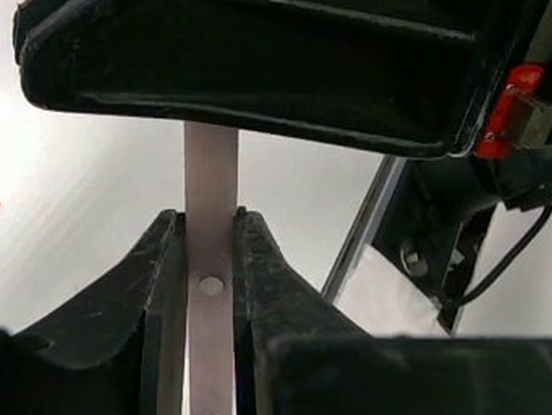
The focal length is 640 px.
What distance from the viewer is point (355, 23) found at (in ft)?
0.357

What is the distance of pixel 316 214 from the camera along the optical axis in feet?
1.591

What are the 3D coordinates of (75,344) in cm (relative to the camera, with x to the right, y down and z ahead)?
(-2.3, 1.5, 7.2)

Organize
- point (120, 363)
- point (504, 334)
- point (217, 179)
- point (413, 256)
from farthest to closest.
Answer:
1. point (504, 334)
2. point (413, 256)
3. point (217, 179)
4. point (120, 363)

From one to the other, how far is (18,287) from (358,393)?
13.29 inches

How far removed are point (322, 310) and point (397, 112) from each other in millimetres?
49

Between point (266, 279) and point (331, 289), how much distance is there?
376 mm

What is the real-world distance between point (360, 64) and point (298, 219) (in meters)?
0.358

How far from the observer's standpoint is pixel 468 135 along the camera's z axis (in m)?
0.122

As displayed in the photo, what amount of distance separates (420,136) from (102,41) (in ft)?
0.198

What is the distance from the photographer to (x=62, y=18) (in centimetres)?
9.9

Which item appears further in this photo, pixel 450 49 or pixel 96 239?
pixel 96 239

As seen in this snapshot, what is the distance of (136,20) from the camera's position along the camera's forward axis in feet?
0.333

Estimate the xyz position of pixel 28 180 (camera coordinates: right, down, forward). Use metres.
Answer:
(-0.143, -0.015, 0.357)

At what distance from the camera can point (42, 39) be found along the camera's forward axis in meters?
0.099

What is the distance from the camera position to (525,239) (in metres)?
0.547

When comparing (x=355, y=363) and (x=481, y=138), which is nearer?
(x=355, y=363)

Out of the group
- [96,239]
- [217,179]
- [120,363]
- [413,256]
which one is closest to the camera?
[120,363]

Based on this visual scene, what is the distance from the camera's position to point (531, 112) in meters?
0.119

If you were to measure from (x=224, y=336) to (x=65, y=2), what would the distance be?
0.292 ft

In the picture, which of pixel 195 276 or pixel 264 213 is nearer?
pixel 195 276

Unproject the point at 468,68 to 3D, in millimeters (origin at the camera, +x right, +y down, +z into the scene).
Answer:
(34, -25, 113)

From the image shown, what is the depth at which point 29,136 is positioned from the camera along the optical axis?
1.200 feet
